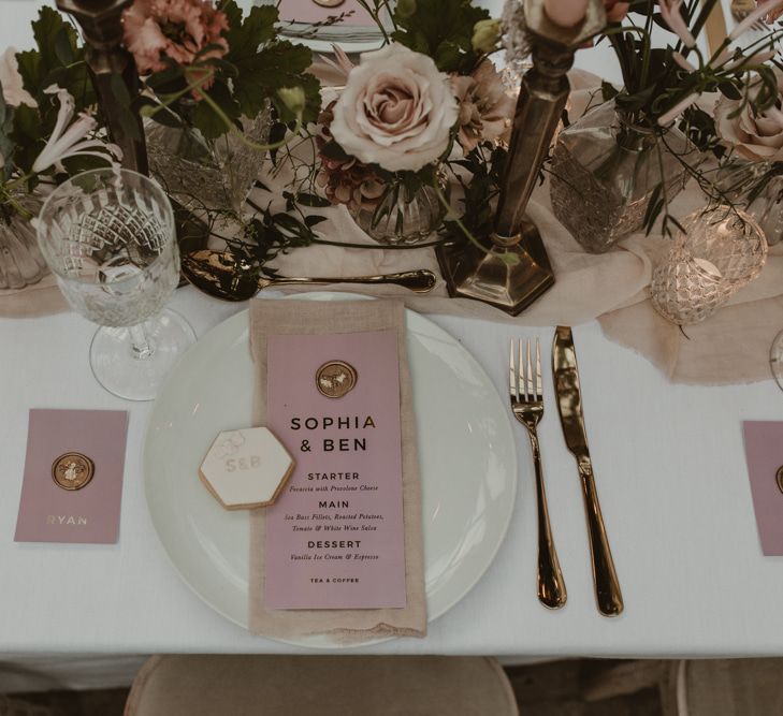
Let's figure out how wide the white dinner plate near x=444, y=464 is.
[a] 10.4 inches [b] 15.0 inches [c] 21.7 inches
a
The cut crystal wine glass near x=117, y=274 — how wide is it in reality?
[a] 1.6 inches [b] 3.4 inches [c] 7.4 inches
b
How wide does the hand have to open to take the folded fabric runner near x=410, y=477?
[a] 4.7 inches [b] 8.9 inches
a
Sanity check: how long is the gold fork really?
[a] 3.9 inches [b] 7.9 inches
b
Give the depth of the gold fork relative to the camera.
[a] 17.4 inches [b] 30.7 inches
b
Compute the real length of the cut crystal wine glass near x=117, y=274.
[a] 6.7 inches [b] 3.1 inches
a
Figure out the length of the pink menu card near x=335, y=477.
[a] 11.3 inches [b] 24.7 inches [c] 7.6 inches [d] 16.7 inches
c
